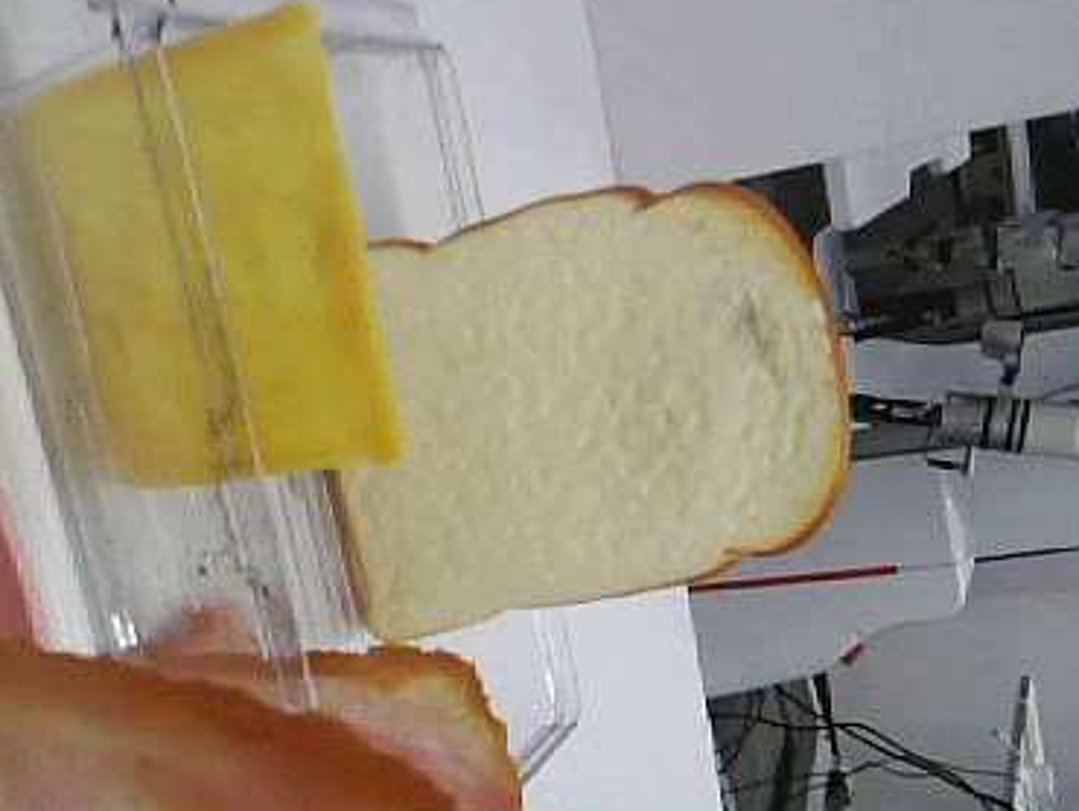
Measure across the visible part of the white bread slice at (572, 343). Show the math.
Actual size ~ 9.9 cm
Edge pixels: (544, 202), (623, 590)
Apparent size = sqrt((623 - 544)**2 + (590 - 202)**2) = 396 px
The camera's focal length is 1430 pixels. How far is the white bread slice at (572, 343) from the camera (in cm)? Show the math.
Distance = focal length * actual size / apparent size = 1430 * 9.9 / 396 = 35.8 cm
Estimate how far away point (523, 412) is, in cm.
36.3
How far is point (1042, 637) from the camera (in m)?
3.053
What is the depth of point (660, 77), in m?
0.630
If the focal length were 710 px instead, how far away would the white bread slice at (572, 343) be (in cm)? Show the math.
Distance = focal length * actual size / apparent size = 710 * 9.9 / 396 = 17.8 cm
